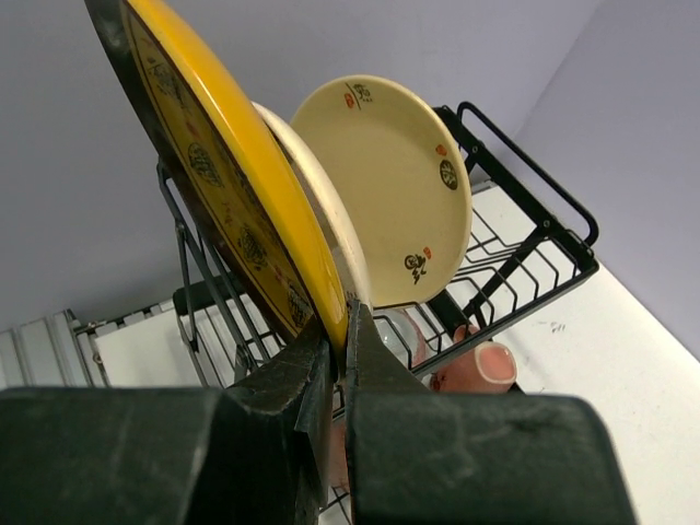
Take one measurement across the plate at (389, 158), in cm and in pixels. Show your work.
Real size ≈ 13.7 cm
Edge pixels: (347, 76), (443, 287)
Apparent size = √((443 − 347)² + (287 − 76)²) = 232 px
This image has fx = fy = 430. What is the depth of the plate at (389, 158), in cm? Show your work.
Depth = focal length × real size ÷ apparent size = 430 × 13.7 ÷ 232 = 25.4 cm
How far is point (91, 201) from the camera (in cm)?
37.1
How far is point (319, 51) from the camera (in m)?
0.379
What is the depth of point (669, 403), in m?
0.571
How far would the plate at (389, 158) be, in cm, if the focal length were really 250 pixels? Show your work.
Depth = focal length × real size ÷ apparent size = 250 × 13.7 ÷ 232 = 14.8 cm
